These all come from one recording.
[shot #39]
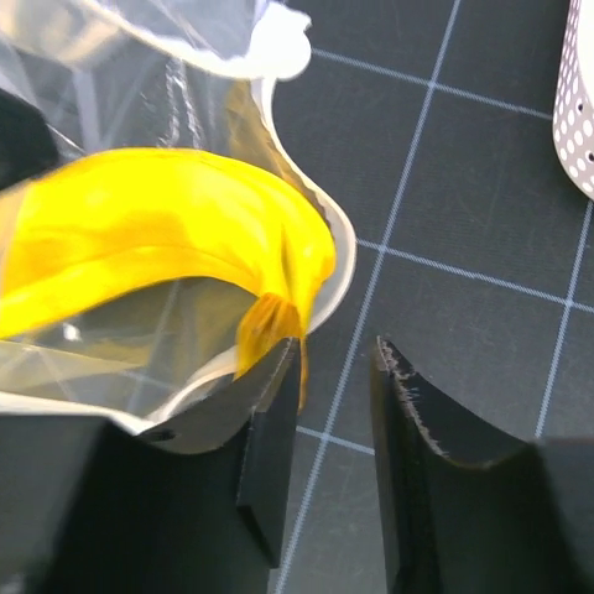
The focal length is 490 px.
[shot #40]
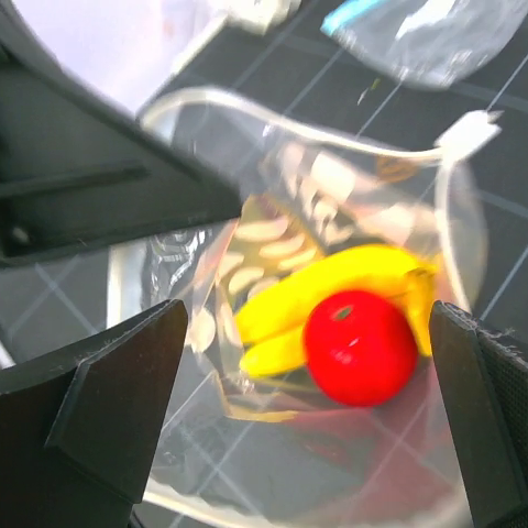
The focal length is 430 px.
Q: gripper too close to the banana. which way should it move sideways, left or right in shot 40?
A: Left.
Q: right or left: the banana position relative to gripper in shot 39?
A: Left.
